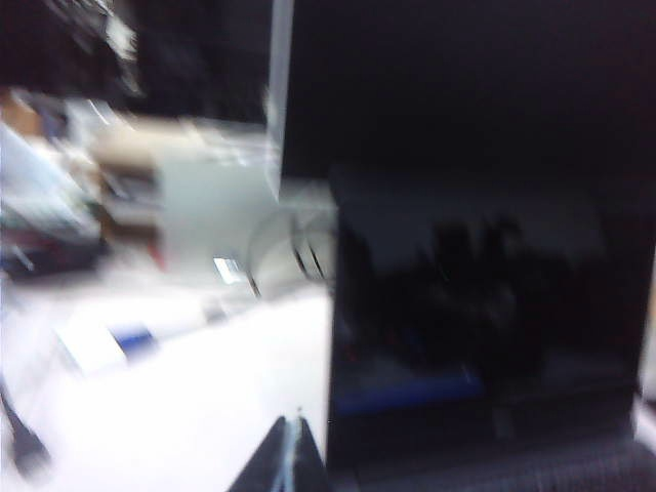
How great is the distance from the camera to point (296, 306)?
0.584 meters

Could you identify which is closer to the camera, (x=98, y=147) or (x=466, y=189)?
(x=466, y=189)

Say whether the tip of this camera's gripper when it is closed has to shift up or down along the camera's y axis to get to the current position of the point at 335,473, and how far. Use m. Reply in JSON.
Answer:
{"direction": "down", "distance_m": 0.128}

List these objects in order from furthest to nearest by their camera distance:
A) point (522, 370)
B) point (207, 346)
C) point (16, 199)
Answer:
1. point (16, 199)
2. point (207, 346)
3. point (522, 370)

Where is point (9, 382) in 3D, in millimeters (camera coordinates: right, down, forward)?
(-284, 118, 404)

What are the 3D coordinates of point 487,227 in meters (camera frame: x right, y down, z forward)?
(0.111, -0.015, 0.342)

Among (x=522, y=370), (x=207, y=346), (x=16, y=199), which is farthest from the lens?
(x=16, y=199)

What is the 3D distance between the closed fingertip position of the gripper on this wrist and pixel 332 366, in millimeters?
229

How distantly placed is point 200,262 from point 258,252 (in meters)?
0.077

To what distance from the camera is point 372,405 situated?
13.28 inches

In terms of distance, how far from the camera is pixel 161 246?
1.987ft

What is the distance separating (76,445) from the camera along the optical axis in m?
0.358

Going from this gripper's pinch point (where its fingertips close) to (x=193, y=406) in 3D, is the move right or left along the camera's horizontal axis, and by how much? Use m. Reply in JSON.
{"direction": "left", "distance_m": 0.117}

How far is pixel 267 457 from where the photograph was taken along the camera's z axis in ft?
0.272

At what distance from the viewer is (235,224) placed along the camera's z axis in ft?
1.977

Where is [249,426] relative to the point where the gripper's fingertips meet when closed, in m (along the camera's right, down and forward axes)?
(-0.065, 0.116, 0.305)

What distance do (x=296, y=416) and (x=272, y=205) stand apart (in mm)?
281

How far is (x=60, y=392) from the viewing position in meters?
0.404

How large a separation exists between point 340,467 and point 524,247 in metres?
0.215

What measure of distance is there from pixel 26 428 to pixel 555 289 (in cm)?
42.0

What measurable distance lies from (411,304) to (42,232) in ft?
1.569

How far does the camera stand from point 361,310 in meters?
0.315

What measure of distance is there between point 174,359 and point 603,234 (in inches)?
16.01

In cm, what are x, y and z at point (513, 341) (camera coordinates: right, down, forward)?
(14.0, 7.5, 37.2)

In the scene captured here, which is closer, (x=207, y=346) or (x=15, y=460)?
(x=15, y=460)

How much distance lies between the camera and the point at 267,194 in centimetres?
59.4
